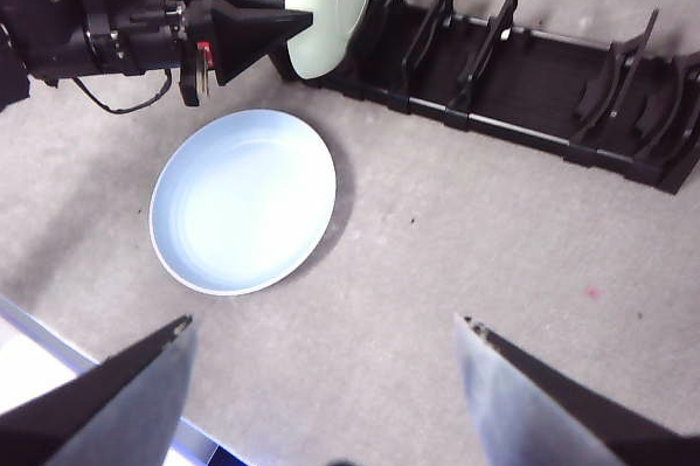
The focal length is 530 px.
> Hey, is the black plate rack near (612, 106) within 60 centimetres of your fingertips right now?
yep
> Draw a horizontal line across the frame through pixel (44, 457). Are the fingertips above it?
yep
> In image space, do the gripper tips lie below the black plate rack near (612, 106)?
yep
